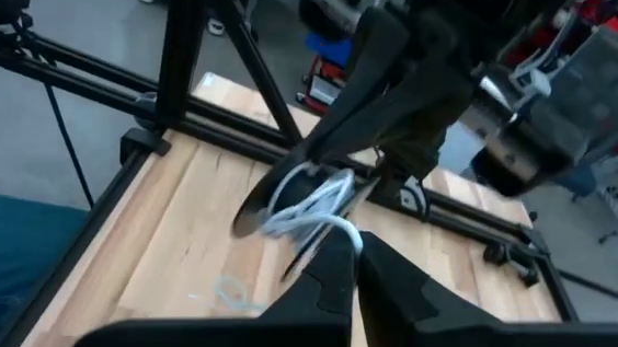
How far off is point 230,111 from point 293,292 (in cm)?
55.0

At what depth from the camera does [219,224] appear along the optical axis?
0.46m

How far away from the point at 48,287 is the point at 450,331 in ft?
1.33

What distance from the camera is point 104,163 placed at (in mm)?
1340

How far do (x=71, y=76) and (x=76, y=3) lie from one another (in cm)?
182.1

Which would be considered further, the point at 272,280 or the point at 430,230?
the point at 430,230

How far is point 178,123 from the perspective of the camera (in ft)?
1.75

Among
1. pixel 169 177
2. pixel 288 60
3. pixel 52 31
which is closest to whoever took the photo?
pixel 169 177

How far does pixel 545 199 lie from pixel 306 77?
198.4 centimetres

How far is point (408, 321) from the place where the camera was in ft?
0.20

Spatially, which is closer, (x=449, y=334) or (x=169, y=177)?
(x=449, y=334)

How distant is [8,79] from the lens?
4.687ft

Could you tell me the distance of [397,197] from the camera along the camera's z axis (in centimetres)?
60.1

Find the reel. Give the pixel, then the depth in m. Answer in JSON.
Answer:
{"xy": [256, 208], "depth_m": 0.158}

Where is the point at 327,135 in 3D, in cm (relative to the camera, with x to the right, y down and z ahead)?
(0.9, -1.8, 16.6)

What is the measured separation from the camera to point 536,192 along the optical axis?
2.61 metres

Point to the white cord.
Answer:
(354, 235)

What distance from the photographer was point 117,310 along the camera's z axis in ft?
1.14

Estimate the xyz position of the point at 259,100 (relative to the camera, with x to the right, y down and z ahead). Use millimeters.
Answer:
(-93, -138, 678)
